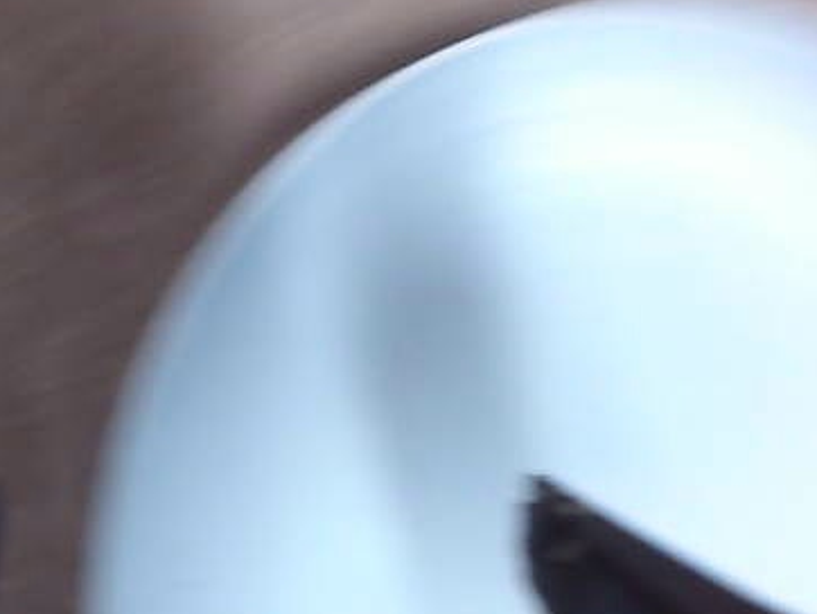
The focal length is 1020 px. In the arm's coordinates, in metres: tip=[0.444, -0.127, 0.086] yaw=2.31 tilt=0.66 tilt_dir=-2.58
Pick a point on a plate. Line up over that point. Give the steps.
Plate: at (651, 398)
Spot straight below the gripper: (217, 545)
Gap right in the picture ≈ 0.089 m
Gap up in the picture ≈ 0.028 m
Picture right, in the arm's axes = (cos(yaw), sin(yaw)) = (cos(2.31), sin(2.31)) = (-0.674, 0.739)
Picture up, in the arm's axes = (-sin(yaw), cos(yaw)) = (-0.739, -0.674)
Move = gap right × picture right + gap up × picture up = 0.089 × (-0.674, 0.739) + 0.028 × (-0.739, -0.674) = (-0.081, 0.047) m
New position = tip + move = (0.444, -0.127) + (-0.081, 0.047) = (0.363, -0.080) m
Distance to move = √((-0.081)² + 0.047²) = 0.094 m
Lined up to begin with (within 0.02 m)? 0.094 ≥ 0.02, so no
